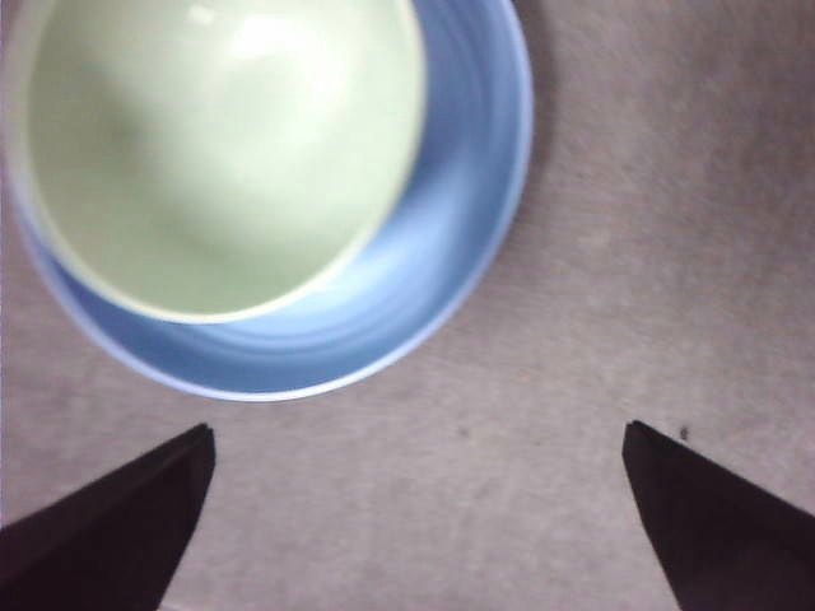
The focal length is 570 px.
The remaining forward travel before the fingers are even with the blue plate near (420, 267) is 0.11m.
